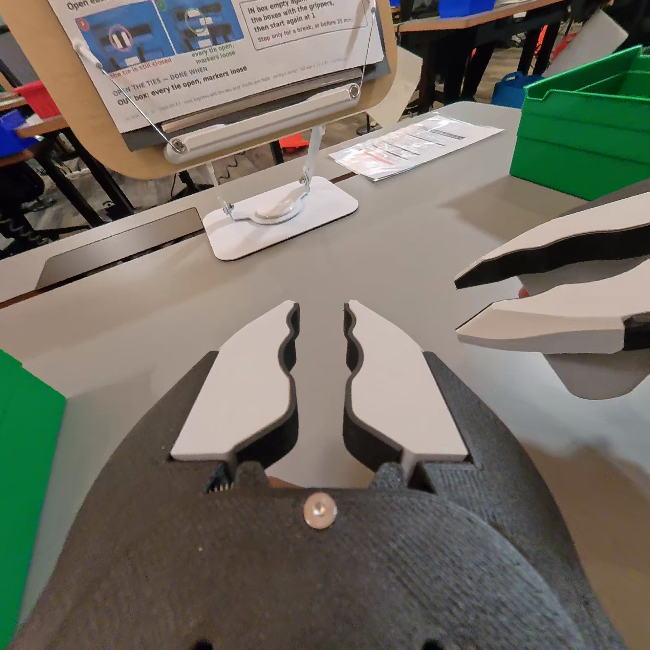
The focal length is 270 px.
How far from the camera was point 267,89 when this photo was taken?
0.870ft

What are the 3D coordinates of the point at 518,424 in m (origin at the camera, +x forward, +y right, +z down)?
(0.187, 0.133, 0.068)

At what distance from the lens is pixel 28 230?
131.6 centimetres

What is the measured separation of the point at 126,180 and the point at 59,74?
3.633 meters

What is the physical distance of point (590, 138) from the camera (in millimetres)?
303

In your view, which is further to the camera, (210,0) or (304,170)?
(304,170)

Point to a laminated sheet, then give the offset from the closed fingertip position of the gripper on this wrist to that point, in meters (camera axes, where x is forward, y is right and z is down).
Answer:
(415,144), offset (0.392, 0.179, -0.347)

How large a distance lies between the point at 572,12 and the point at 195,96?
298.2 cm

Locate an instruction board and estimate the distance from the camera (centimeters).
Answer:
(228, 63), 25.2 centimeters

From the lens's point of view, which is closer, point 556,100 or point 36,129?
point 556,100

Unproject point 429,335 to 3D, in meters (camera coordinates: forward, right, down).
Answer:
(0.246, 0.094, 0.009)

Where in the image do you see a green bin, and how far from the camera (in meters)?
[580,133], 0.308 meters

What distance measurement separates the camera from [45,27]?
212 millimetres

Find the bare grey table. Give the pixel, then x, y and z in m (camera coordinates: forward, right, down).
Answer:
(387, 246), at (0.340, 0.077, -0.098)

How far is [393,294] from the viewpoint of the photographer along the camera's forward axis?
28.5 cm

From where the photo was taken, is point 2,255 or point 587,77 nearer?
point 587,77

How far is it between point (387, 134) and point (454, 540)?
2.386ft

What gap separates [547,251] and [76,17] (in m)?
0.377

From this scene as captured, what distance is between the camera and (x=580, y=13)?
180.6 cm

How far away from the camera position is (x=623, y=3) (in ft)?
6.501

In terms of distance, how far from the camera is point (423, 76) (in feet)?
6.672
